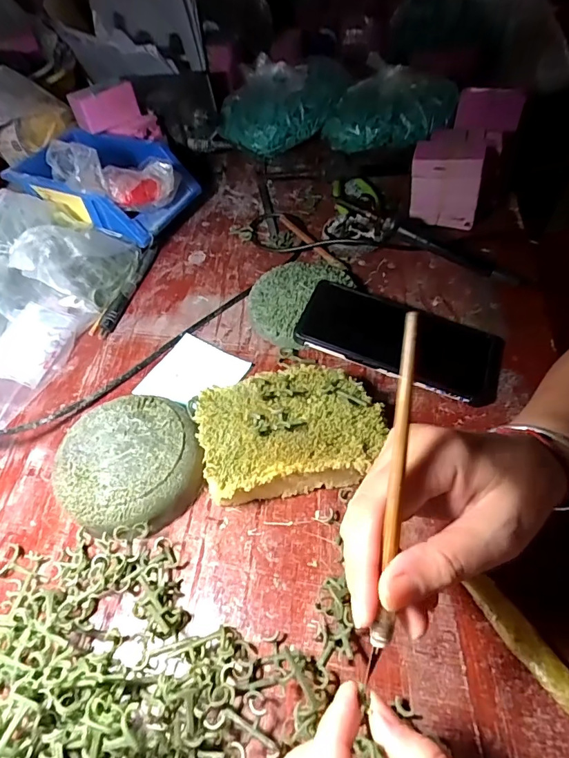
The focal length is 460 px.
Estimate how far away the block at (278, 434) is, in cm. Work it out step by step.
Edges: (199, 444), (383, 406)
True size parallel to the image plane ≈ 14.0 cm
Size in pixels = √((383 - 199)² + (444 - 406)²) = 188 px
Distance from the camera = focal length × true size / size in pixels = 460 × 14.0 / 188 = 34.3 cm
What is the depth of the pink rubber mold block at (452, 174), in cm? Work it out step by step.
Edges: (448, 129), (449, 228)
True size parallel to the image plane ≈ 11.1 cm
Size in pixels = √((449 - 448)² + (228 - 129)²) = 99 px
Distance from the camera = focal length × true size / size in pixels = 460 × 11.1 / 99 = 51.6 cm
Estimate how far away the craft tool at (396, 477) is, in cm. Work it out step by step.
Edges: (416, 312), (377, 661)
True size parallel to the image plane ≈ 14.7 cm
Size in pixels = √((416 - 377)² + (661 - 312)²) = 351 px
Distance from the camera = focal length × true size / size in pixels = 460 × 14.7 / 351 = 19.3 cm
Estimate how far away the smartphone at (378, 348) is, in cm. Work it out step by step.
Edges: (306, 305), (500, 376)
True size parallel to the image plane ≈ 18.1 cm
Size in pixels = √((500 - 306)² + (376 - 305)²) = 207 px
Distance from the camera = focal length × true size / size in pixels = 460 × 18.1 / 207 = 40.2 cm
